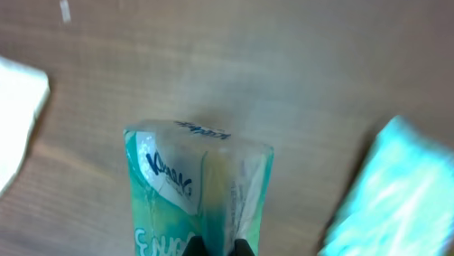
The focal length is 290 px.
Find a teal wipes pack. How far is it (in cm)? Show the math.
Position in the image: (392, 232)
Edges: (348, 193), (448, 245)
Span in pixels = √((448 − 348)² + (245 − 193)²) = 113 px
True span ≈ 7.7 cm
Distance from the camera = focal length × true span / span in pixels = 290 × 7.7 / 113 = 19.8 cm
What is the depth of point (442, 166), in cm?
20.2
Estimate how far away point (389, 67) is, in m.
0.230
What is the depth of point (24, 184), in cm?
21.9
